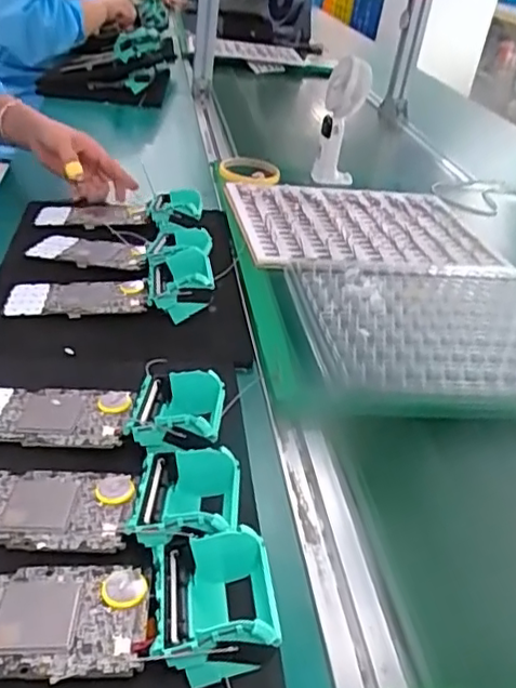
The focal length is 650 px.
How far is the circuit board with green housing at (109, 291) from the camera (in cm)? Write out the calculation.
Opposite edges: (3, 315), (212, 271)
True size ≈ 20.2 cm
Apparent size = √((212 − 3)² + (315 − 271)²) = 214 px
Depth = focal length × true size ÷ apparent size = 650 × 20.2 ÷ 214 = 61.4 cm
